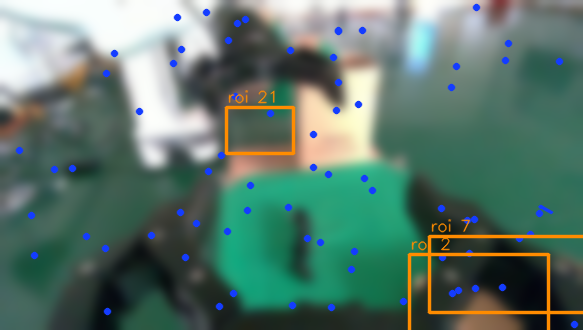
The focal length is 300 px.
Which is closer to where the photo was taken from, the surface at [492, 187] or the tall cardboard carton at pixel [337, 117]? the tall cardboard carton at pixel [337, 117]
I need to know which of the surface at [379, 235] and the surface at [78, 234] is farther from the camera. the surface at [78, 234]
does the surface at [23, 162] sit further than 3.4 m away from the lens no
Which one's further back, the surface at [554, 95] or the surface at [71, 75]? the surface at [71, 75]
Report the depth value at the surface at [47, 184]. approximately 2.25 m
